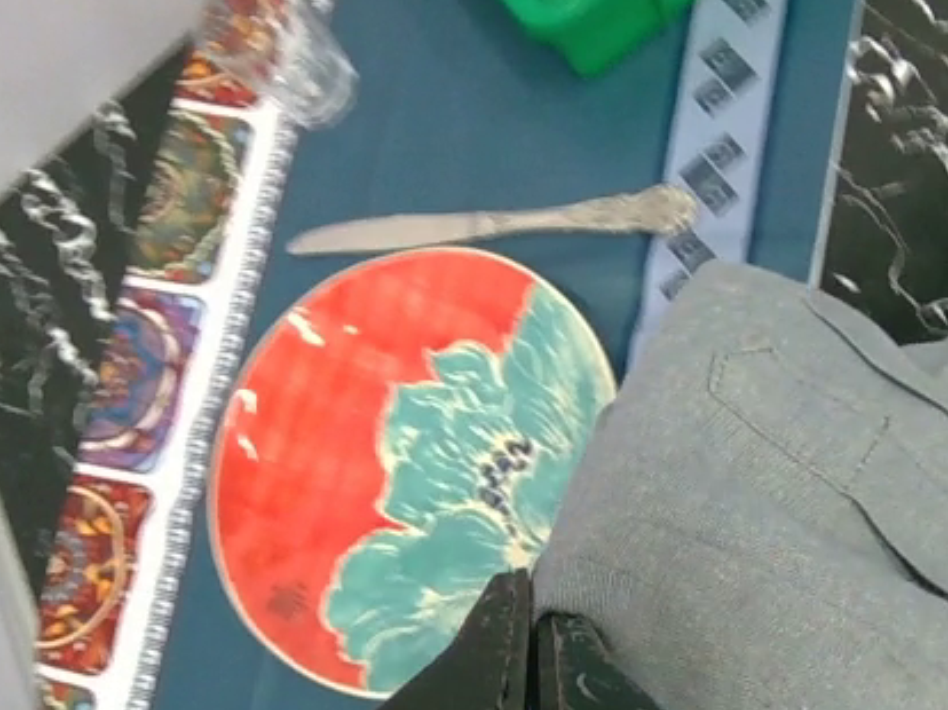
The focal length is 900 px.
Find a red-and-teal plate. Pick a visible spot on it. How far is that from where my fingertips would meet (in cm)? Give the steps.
Where the fingertips would meet: pixel (541, 587), depth ≈ 14.9 cm
Red-and-teal plate: pixel (392, 466), depth ≈ 44.2 cm
Ahead = object depth - fingertip depth = 44.2 - 14.9 = 29.3 cm
Right of the fingertips ≈ -7.7 cm
Down from the fingertips ≈ -2.2 cm
Distance = √(ahead² + right² + down²) = √(29.3² + (-7.7)² + (-2.2)²) = 30.4 cm
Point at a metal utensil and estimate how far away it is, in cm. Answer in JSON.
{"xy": [484, 218], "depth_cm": 46.6}
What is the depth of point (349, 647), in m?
0.416
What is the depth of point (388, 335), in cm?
45.6
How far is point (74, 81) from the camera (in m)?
0.570
